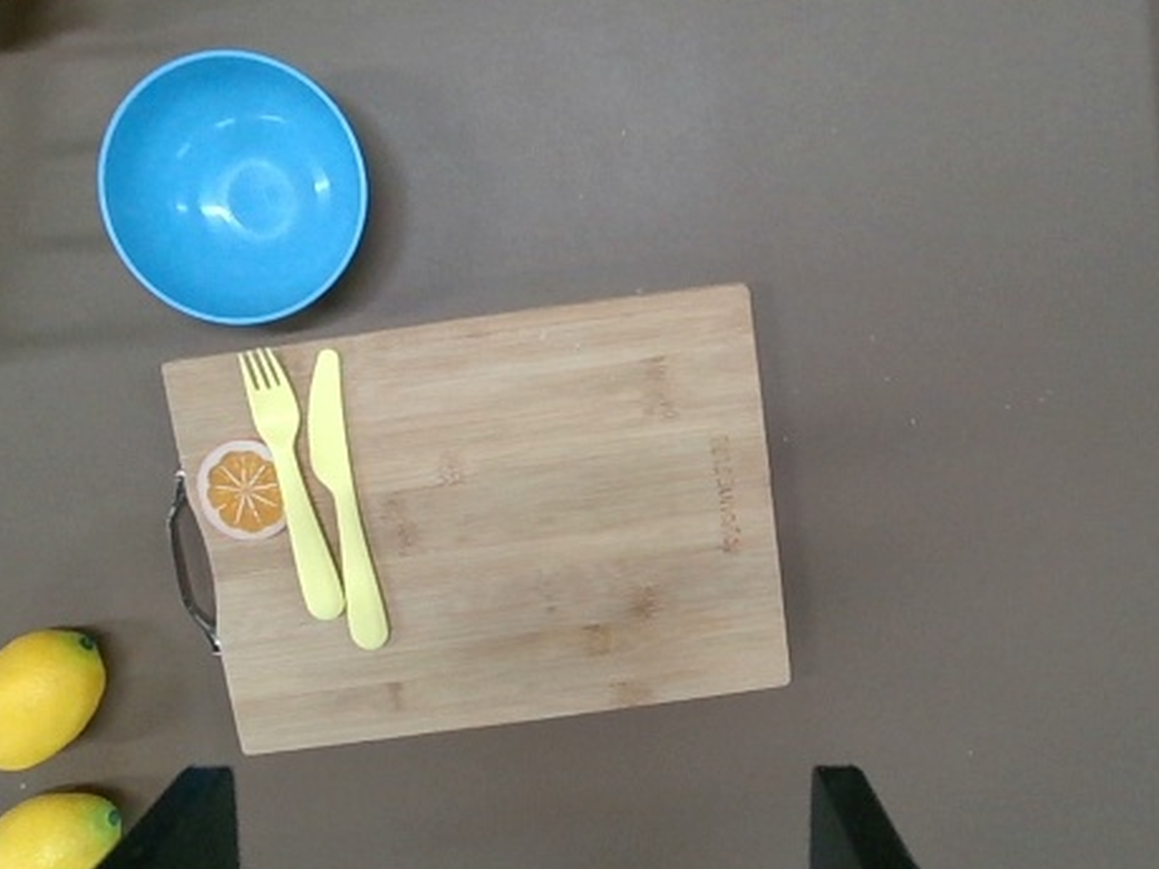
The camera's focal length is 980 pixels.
the orange seen at (240, 497) distance from lens = 54.7 centimetres
gripper opening for the orange seen at (240, 497) = 4.8 centimetres
the cutting board seen at (565, 464) distance from viewpoint = 55.0 centimetres
